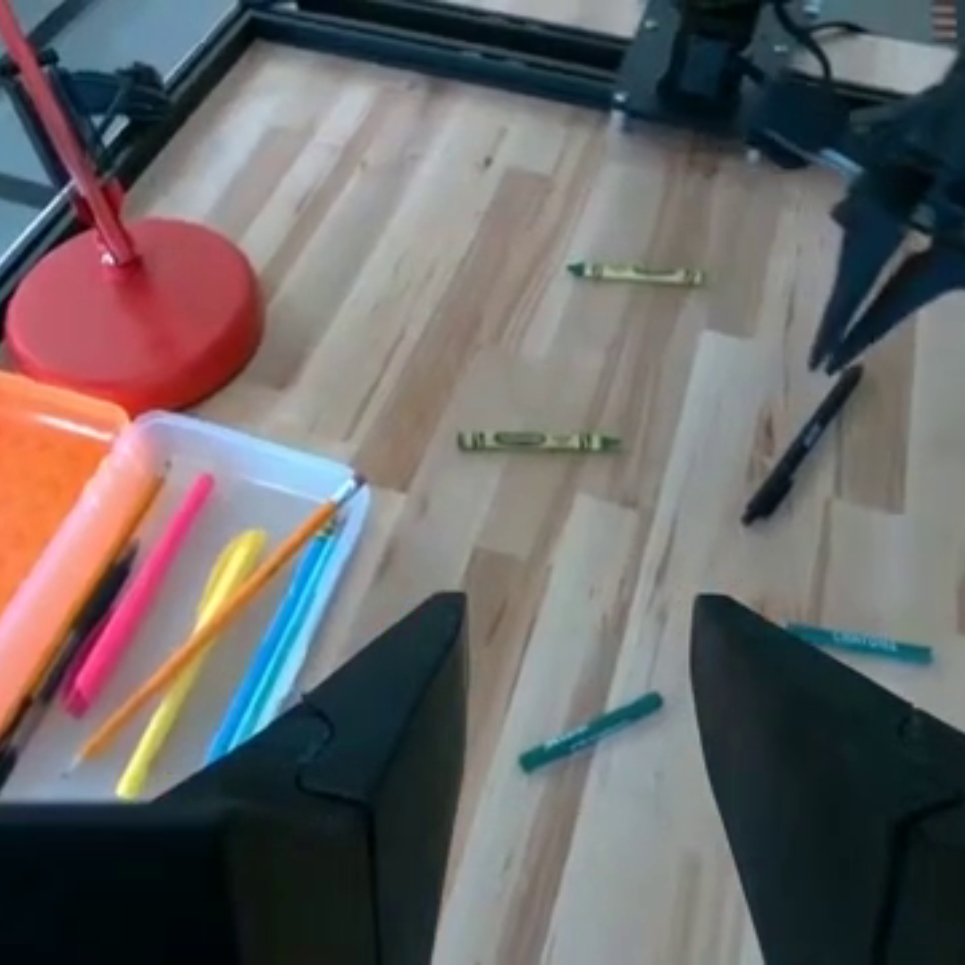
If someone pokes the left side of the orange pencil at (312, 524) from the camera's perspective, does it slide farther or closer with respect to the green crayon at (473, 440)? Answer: closer
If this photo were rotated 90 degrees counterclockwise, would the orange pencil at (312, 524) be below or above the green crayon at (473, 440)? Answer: below
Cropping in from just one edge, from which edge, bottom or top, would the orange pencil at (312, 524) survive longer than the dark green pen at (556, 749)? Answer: bottom
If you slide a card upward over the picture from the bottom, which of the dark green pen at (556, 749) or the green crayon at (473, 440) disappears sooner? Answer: the dark green pen
